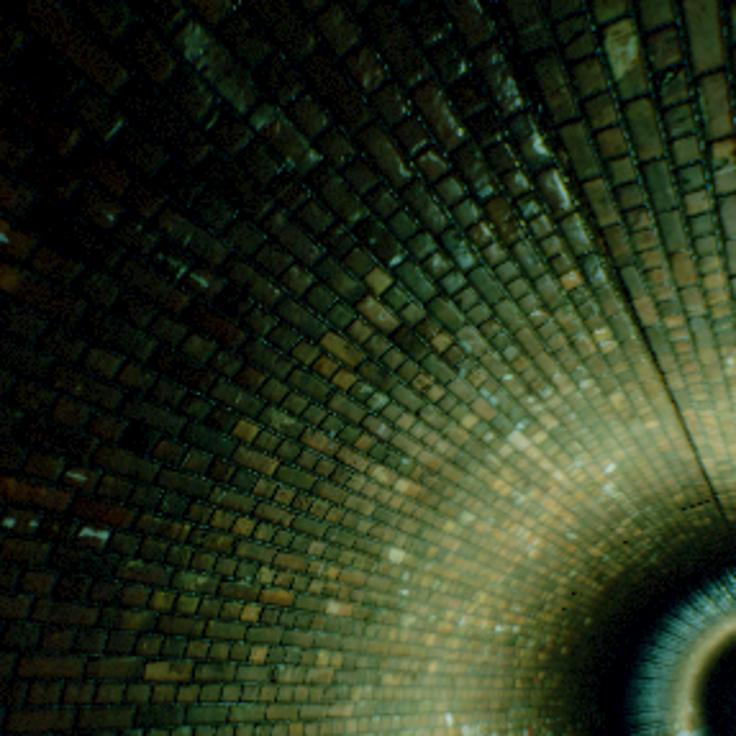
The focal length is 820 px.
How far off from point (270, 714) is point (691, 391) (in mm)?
2831

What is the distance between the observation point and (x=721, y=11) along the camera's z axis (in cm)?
225

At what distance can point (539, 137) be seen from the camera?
2797 millimetres

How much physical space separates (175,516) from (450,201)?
148 centimetres

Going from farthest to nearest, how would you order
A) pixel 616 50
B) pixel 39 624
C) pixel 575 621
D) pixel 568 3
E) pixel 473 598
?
pixel 575 621
pixel 473 598
pixel 39 624
pixel 616 50
pixel 568 3

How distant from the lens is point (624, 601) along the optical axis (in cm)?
962

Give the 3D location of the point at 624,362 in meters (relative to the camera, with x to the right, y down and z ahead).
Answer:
(1.30, 0.02, 4.49)

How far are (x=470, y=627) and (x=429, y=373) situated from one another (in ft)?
9.67

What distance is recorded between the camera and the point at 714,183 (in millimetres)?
2907

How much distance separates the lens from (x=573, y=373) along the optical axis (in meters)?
4.41

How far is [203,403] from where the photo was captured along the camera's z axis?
9.45ft

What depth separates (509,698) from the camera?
7.01 metres

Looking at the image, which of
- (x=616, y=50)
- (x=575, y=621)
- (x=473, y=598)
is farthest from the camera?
(x=575, y=621)

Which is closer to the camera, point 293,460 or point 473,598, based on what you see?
point 293,460

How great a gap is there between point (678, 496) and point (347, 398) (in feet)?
15.6

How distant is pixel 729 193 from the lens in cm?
297

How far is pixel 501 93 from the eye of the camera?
2.59 meters

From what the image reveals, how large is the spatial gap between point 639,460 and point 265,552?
3.43 metres

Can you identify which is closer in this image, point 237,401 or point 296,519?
point 237,401

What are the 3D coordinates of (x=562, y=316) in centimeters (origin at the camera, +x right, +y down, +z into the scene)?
(85, -19, 387)

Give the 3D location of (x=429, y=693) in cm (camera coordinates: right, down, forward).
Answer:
(42, 227, 545)

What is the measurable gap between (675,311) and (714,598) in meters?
11.4

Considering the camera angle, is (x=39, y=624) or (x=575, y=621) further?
(x=575, y=621)
